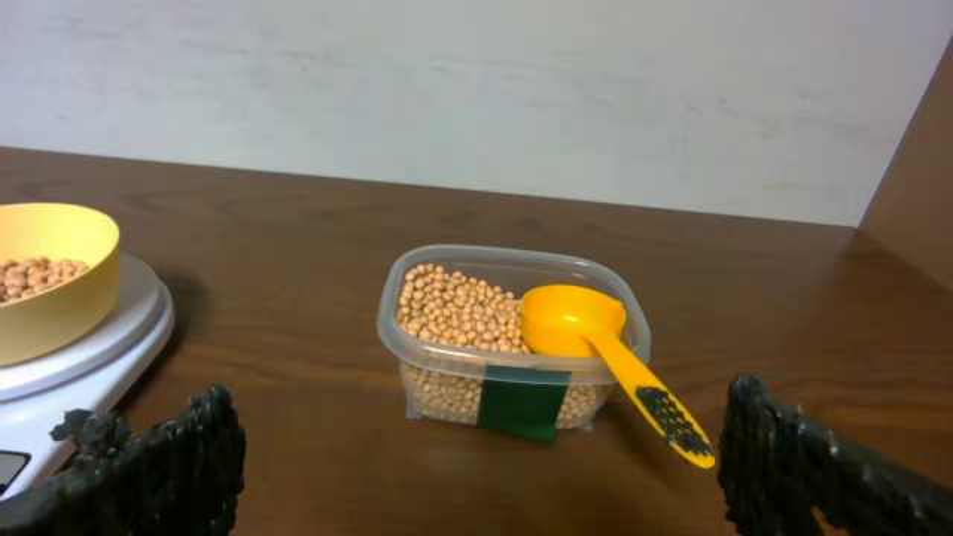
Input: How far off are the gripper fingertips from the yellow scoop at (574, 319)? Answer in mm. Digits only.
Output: 213
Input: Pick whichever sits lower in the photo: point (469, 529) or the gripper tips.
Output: point (469, 529)
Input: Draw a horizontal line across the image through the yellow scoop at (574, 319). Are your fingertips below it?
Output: yes
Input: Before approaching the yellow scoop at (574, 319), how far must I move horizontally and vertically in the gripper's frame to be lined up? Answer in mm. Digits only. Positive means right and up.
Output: 62, -83
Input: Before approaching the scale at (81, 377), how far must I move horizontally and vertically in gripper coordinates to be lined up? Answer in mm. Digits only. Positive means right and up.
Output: -222, -99
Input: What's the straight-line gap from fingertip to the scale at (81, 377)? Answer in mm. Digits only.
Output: 284
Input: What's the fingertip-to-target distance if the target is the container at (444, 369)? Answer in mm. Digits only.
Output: 162
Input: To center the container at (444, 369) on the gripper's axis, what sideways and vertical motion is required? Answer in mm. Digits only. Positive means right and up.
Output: -15, -85
